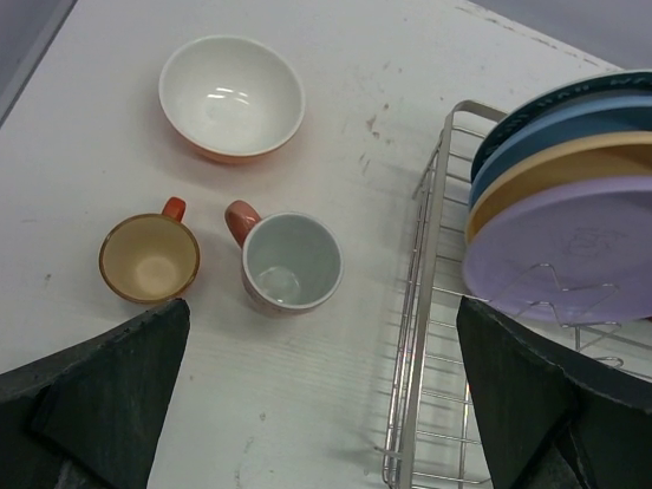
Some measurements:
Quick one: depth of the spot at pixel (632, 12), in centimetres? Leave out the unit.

57.3

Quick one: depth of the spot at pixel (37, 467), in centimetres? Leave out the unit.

7.7

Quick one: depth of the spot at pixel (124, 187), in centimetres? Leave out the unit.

38.6

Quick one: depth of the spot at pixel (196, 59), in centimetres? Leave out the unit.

39.2

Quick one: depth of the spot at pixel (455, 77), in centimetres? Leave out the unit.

52.0

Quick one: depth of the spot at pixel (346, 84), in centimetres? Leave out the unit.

47.8

